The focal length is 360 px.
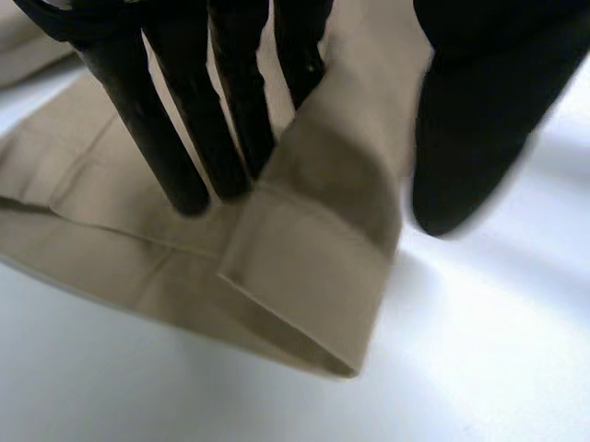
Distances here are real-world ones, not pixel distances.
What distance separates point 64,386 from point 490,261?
0.277 meters

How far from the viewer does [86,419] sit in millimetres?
201

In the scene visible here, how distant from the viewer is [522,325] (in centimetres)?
22.2

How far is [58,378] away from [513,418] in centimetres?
26.0

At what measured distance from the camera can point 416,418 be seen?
19.8cm

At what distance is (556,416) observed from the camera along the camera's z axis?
19.8 cm

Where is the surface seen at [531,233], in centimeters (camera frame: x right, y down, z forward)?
(16.4, 0.6, 25.1)

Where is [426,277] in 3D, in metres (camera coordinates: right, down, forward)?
(0.086, 0.035, 0.237)

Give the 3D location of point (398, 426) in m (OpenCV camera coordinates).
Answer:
(0.056, 0.111, 0.197)

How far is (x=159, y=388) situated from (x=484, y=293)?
0.208 m

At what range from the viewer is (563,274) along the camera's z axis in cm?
23.6

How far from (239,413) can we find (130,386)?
0.066 meters

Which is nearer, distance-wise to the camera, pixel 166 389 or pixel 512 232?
pixel 166 389

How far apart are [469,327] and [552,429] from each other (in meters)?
0.064

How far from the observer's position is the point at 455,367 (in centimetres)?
21.1

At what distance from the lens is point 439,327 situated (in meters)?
0.222

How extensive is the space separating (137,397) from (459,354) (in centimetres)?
19.0

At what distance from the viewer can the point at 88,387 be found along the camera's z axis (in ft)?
0.685

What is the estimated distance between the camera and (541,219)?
0.255 m

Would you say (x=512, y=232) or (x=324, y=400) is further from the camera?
(x=512, y=232)

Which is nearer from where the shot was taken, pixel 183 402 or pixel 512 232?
pixel 183 402
